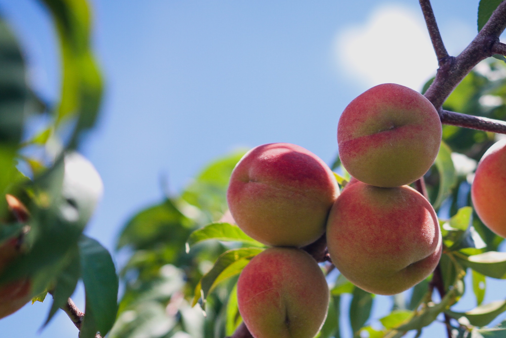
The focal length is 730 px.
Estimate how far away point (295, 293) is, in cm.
44.4
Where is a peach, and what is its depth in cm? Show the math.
Location: (384, 237)
Edge pixels: (331, 209), (434, 266)
Size in pixels = sqrt((434 - 331)^2 + (266 - 209)^2) = 118 px
Real size ≈ 7.2 cm
Distance from the camera = focal length * real size / size in pixels = 730 * 7.2 / 118 = 44.5 cm
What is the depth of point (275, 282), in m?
0.443
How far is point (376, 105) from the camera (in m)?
0.442
